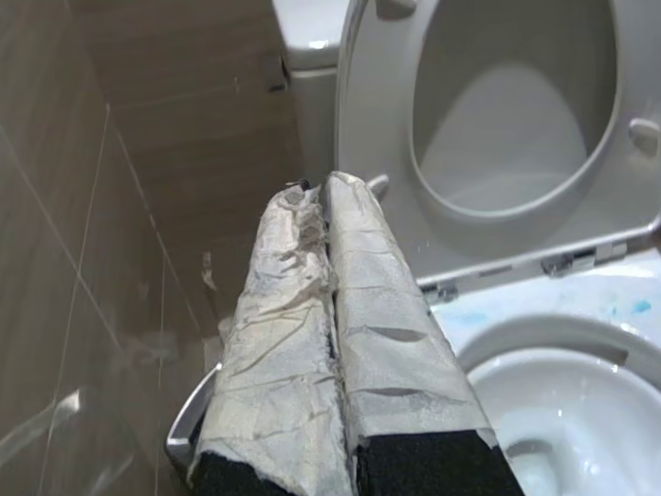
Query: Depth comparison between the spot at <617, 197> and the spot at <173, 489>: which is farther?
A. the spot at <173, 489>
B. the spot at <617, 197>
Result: A
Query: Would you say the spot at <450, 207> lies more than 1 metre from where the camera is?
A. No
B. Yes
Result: A
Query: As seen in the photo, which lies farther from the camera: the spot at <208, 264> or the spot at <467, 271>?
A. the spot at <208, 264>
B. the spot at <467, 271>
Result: A
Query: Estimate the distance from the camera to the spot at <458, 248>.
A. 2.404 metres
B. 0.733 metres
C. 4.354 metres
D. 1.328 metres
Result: B
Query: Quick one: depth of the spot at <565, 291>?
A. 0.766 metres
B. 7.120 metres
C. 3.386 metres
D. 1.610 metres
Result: A
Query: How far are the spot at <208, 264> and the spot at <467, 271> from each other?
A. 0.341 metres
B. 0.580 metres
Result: B
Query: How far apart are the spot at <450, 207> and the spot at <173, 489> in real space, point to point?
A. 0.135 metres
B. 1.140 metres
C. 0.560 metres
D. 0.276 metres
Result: C
